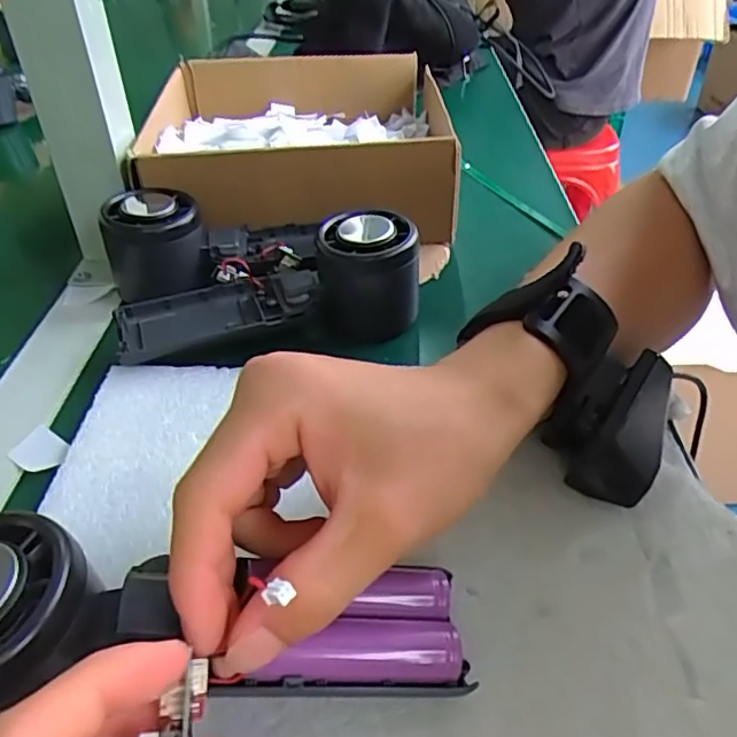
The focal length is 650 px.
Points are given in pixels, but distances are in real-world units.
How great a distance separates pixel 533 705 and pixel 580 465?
0.092 meters

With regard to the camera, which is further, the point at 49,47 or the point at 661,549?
the point at 49,47

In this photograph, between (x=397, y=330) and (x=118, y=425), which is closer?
(x=118, y=425)

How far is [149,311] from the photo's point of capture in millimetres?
354

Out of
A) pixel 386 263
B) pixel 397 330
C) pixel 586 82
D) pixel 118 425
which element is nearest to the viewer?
pixel 118 425

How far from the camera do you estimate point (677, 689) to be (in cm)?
20.6

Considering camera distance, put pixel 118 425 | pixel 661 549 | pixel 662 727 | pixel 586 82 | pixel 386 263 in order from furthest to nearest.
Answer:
1. pixel 586 82
2. pixel 386 263
3. pixel 118 425
4. pixel 661 549
5. pixel 662 727

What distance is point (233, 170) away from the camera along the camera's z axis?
0.395 meters

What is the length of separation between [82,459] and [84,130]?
0.674ft

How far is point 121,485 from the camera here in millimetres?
272

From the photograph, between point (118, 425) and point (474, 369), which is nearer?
point (474, 369)

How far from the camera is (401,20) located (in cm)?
64.7

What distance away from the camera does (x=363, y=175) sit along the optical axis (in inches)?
15.91

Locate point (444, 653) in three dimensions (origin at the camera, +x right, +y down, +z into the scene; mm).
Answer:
(23, 88, 200)

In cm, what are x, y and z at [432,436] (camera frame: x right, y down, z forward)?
(1.9, 2.0, 19.3)

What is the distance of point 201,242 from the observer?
0.385 meters

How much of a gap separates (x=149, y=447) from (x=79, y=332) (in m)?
0.124

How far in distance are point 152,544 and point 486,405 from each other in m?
0.139

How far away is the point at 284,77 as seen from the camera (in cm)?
55.6

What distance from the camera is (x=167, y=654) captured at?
0.153 metres

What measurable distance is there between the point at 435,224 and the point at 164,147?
7.74 inches

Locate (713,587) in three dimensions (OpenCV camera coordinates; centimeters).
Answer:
(12.3, 7.8, 23.3)

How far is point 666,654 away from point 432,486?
10.3 centimetres
